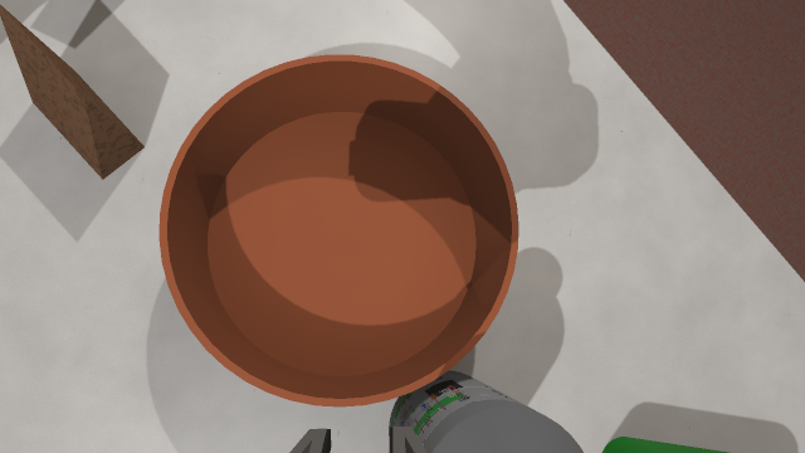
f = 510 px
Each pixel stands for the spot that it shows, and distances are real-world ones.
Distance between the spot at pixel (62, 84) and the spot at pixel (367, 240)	7 inches
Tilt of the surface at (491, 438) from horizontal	59 degrees
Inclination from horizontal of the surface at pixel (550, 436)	59 degrees
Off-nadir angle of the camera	11 degrees
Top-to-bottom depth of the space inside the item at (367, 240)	2 inches
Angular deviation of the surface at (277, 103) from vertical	2 degrees
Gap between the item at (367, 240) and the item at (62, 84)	2 inches
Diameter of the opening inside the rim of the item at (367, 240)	6 inches
